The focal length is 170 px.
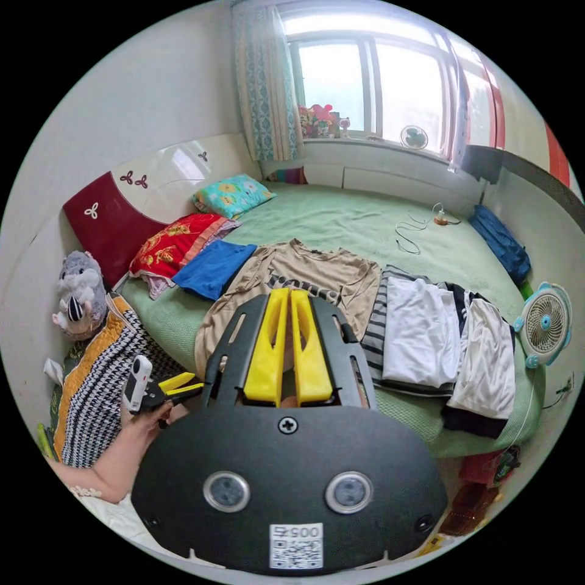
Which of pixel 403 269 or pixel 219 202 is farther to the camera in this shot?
pixel 219 202

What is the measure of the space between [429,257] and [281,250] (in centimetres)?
61.3

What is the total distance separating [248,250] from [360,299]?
1.461ft

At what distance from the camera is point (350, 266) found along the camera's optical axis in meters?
0.56

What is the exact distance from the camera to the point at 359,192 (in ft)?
3.75

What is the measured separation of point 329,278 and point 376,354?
0.903ft

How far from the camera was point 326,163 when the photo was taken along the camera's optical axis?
1.14m

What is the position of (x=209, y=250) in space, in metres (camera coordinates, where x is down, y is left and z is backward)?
(-0.186, 0.345, -0.630)

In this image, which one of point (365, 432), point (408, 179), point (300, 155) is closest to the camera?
point (365, 432)

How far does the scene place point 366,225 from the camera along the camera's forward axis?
2.554ft

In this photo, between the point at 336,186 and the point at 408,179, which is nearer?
the point at 408,179

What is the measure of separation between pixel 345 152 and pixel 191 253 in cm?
132.0

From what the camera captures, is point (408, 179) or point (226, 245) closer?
point (226, 245)

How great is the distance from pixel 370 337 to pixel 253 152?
1660mm

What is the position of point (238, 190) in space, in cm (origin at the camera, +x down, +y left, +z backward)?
(-66.9, 35.6, -93.0)

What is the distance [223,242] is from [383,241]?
2.291ft

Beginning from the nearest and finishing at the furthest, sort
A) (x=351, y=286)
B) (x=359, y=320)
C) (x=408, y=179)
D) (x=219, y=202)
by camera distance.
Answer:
(x=359, y=320), (x=351, y=286), (x=219, y=202), (x=408, y=179)

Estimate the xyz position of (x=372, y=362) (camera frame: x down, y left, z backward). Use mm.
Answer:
(146, -169, -333)

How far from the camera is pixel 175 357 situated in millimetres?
438

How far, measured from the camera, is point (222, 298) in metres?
0.49

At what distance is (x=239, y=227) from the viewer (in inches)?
33.28

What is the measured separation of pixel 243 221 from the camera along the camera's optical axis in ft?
2.94

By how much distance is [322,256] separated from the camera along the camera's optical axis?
0.60m
